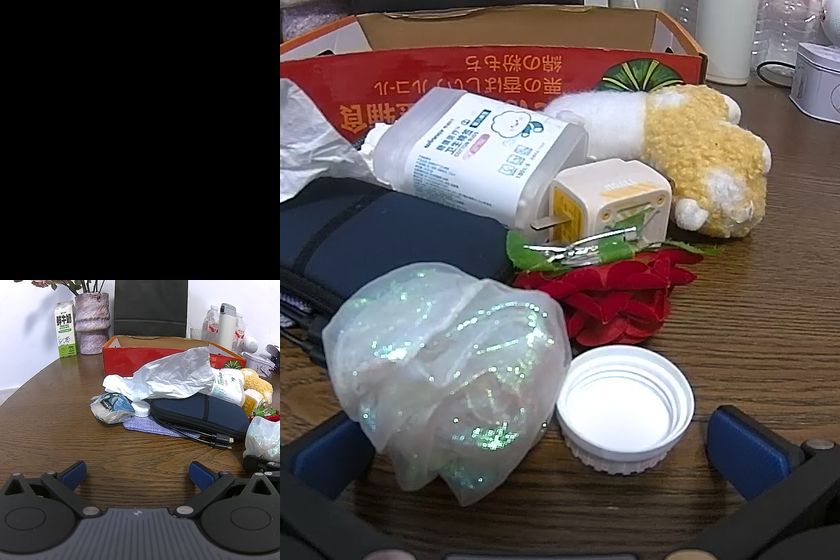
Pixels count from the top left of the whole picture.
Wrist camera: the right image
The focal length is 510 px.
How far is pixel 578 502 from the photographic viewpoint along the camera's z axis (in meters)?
0.14

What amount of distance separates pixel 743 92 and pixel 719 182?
12.59 inches

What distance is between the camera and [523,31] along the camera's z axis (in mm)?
476

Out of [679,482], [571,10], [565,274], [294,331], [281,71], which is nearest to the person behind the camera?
[679,482]

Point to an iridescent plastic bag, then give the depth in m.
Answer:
[445, 374], 0.097 m

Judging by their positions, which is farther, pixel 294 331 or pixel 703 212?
pixel 703 212

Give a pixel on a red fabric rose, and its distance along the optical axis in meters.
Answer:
[611,298], 0.160 meters

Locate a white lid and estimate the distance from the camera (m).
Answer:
[625,415], 0.141 m

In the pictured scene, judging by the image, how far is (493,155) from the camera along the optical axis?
0.690ft

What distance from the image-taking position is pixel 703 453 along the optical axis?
0.15 metres

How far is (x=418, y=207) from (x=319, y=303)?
2.21 inches

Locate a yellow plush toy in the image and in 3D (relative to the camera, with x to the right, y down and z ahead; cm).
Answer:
(708, 160), at (6.6, -5.3, 21.8)

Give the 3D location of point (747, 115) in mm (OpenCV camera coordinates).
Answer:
(163, -143, 411)

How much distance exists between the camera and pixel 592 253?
0.17 meters

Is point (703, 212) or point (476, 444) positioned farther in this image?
point (703, 212)

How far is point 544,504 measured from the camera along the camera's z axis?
0.14 metres

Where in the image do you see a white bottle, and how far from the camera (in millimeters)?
(473, 160), 208 millimeters

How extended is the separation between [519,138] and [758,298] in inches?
4.88

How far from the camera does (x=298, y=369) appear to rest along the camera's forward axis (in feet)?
0.56

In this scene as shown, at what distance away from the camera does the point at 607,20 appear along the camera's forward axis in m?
0.46

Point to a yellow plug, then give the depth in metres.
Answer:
(611,201), 0.193 metres

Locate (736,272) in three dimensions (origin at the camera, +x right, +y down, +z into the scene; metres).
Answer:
(0.080, -0.003, 0.224)

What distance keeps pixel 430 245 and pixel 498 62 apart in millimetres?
158
